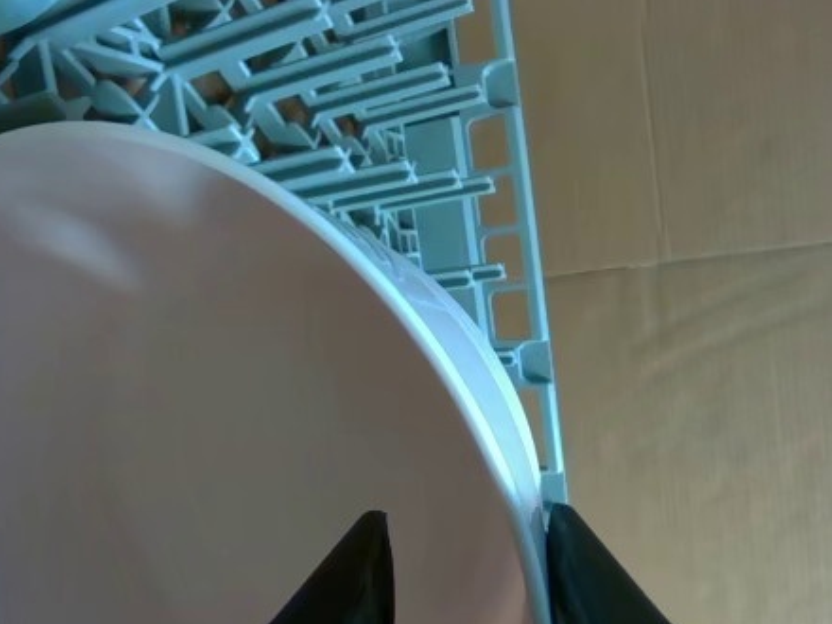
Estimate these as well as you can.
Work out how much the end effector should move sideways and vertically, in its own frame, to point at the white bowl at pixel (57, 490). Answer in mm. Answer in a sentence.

Aligning the claw with the white bowl at pixel (57, 490) in the end effector's frame takes 102 mm to the left and 30 mm down.

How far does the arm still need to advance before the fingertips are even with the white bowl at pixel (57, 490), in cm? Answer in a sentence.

Along the tool axis, the white bowl at pixel (57, 490) sits beyond the tool tip by 5 cm.

